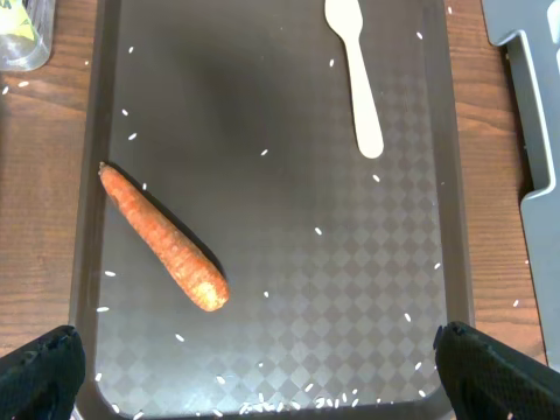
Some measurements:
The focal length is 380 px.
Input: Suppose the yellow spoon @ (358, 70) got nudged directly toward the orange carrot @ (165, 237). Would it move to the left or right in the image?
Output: left
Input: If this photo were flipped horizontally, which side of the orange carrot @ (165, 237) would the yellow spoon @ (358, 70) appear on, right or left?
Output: left
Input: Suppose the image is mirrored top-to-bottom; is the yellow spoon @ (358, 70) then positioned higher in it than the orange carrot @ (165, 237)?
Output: no
